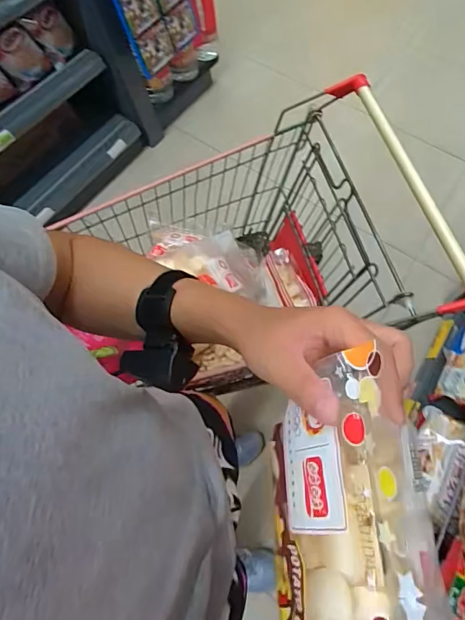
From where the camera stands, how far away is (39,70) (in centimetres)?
132.9

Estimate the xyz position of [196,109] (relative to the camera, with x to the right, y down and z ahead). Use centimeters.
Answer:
(-21.7, -123.1, 230.9)

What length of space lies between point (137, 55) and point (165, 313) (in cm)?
139.5

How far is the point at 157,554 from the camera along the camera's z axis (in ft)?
1.10

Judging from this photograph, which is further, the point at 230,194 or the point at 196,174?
the point at 230,194

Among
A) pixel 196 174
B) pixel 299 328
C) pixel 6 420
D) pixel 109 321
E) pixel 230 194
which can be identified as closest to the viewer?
pixel 6 420

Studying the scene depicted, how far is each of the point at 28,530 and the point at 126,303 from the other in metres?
0.20

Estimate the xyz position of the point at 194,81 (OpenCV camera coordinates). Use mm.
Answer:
(-176, -1081, 1760)

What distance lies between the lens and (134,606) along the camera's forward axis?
0.30 metres

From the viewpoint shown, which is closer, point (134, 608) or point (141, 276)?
point (134, 608)

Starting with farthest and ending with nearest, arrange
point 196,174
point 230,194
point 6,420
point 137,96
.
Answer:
1. point 137,96
2. point 230,194
3. point 196,174
4. point 6,420

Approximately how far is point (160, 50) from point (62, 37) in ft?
1.01

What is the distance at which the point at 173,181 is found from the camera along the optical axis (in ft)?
2.80

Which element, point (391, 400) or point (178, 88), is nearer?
point (391, 400)

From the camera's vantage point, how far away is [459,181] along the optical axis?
1.66 meters

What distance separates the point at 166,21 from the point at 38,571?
158.7cm

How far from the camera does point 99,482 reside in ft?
0.96

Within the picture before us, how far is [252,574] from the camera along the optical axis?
1.34 meters

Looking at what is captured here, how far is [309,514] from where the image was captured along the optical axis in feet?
0.85

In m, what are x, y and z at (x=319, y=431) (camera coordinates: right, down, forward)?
(0.056, 0.072, 0.263)

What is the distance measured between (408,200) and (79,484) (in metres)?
1.75

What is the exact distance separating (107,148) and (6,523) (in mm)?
1676

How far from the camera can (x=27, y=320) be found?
0.27m
